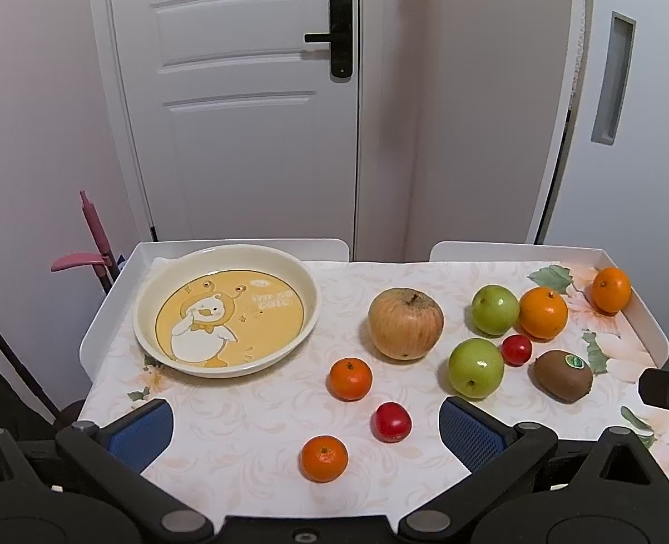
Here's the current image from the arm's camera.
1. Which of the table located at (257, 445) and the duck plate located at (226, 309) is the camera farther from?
duck plate
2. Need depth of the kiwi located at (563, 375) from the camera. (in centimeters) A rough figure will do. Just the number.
35
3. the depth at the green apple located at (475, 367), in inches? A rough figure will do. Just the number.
14
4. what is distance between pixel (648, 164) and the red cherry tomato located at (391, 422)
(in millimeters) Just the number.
585
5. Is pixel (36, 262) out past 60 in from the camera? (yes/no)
no
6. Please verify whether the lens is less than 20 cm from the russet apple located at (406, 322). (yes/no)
no
